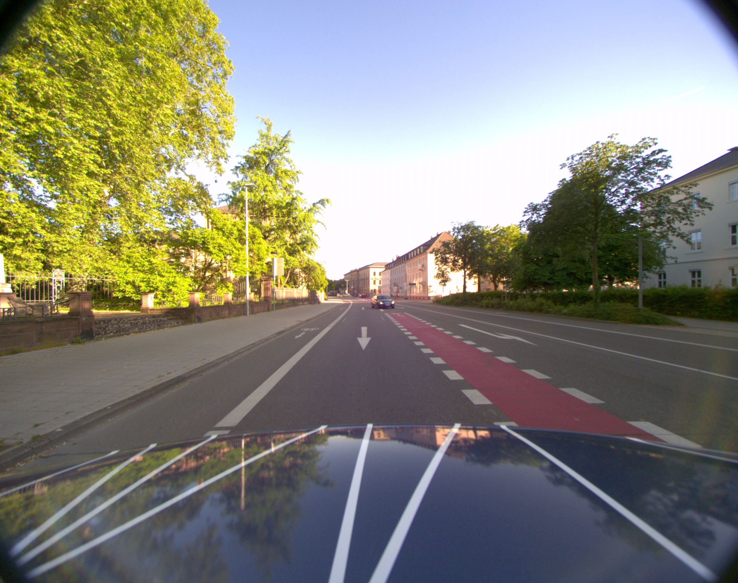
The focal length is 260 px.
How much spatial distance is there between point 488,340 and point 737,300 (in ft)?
49.2

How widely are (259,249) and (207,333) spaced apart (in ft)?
27.9

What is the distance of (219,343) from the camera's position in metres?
8.39

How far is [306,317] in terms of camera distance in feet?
58.4

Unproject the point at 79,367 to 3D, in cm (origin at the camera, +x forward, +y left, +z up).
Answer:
(562, 630, -159)

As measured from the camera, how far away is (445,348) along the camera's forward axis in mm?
7476

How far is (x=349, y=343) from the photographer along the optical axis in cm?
853

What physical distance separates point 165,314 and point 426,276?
54518mm

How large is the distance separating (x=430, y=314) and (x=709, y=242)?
31.1 meters

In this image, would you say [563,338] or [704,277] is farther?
[704,277]

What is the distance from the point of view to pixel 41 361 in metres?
6.03

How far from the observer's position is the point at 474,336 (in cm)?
941

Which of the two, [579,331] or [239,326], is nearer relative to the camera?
[579,331]

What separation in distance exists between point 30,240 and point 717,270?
55.0 metres

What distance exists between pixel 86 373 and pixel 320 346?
16.9 ft

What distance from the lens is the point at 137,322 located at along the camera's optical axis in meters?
10.5

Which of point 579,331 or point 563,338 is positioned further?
point 579,331

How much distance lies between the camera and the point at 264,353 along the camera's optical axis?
24.1 feet

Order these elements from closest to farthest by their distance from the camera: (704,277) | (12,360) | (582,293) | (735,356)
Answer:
(12,360) → (735,356) → (582,293) → (704,277)

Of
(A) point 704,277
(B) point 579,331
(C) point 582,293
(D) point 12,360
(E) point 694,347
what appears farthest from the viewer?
(A) point 704,277

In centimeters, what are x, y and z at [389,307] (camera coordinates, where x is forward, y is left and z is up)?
(2799, -206, -144)

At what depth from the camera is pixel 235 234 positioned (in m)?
16.6

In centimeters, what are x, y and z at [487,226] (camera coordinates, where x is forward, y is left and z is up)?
(4619, -2092, 1208)
